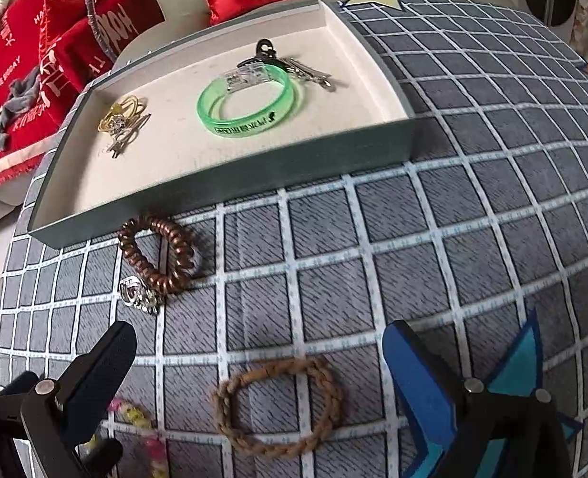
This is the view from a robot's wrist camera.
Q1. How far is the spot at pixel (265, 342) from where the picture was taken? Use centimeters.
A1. 13.6 cm

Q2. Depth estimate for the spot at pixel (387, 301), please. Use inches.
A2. 5.3 in

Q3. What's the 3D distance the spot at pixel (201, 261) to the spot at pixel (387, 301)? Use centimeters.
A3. 10.4 cm

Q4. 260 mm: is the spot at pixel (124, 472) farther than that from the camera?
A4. no

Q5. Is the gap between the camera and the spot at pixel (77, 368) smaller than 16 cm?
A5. yes

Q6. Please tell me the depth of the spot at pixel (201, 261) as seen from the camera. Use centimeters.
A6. 16.3 cm

